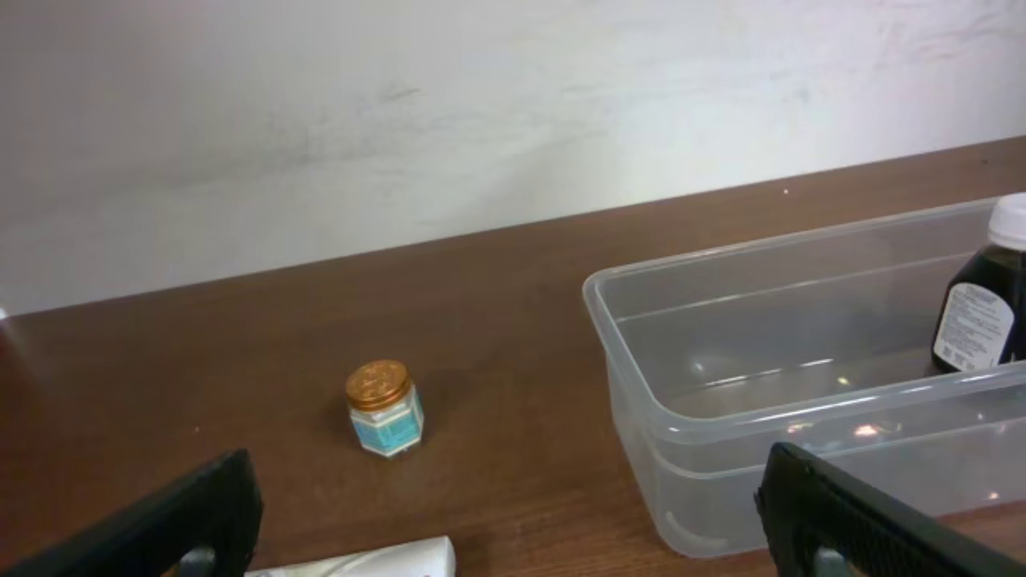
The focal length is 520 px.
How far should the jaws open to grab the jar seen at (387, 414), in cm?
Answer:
4.2 cm
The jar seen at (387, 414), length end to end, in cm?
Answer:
6.0 cm
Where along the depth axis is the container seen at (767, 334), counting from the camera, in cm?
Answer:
33.3 cm
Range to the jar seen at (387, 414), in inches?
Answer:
12.4 in
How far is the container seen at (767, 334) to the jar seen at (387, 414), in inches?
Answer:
9.6 in
